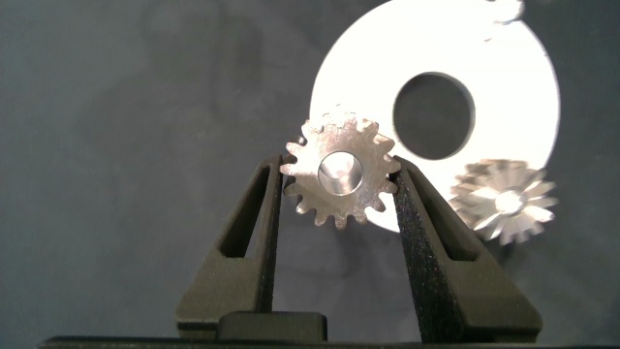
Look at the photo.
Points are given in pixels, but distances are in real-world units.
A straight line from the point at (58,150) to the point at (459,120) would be 24.2 cm long.
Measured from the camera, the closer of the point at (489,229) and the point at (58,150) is the point at (489,229).
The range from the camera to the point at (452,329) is 6.9 cm.
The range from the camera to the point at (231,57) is 18.3 cm.
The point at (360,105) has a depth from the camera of 17.9 cm.
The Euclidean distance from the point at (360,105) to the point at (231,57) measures 8.1 cm.
